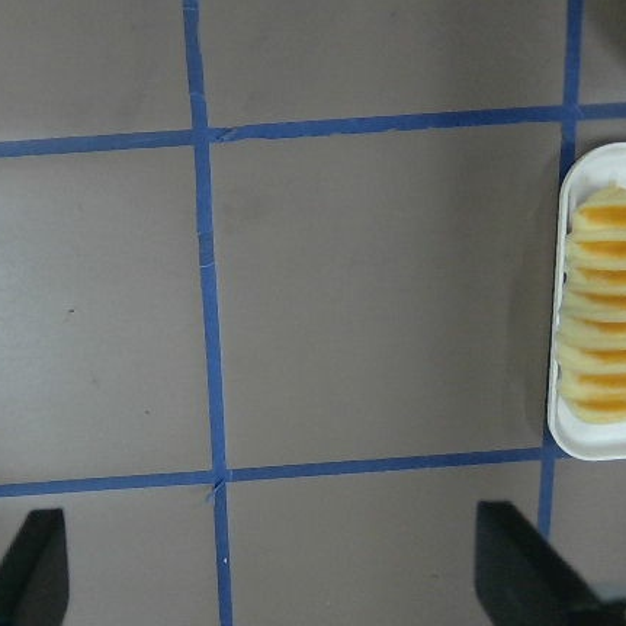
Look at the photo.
the bread near (609,336) left-right relation to gripper	right
range to the bread near (609,336)	0.421 m
